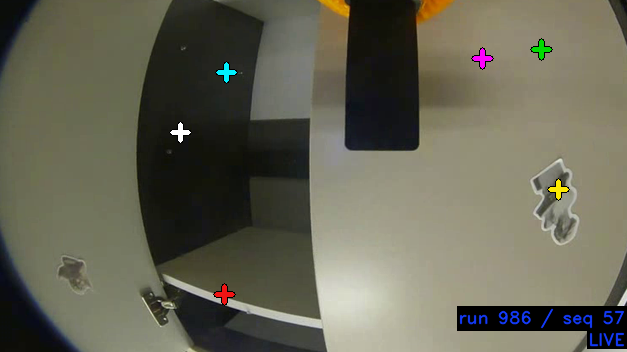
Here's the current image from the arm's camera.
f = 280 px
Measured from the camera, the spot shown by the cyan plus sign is 42.2 centimetres away.
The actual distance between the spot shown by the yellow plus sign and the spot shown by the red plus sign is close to 32.6 centimetres.
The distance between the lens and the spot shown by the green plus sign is 11.6 centimetres.
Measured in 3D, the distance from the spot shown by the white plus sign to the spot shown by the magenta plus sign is 36.2 centimetres.
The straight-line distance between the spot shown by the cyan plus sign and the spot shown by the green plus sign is 44.6 centimetres.
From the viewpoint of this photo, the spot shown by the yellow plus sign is 12.7 centimetres away.
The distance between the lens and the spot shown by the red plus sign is 26.4 centimetres.
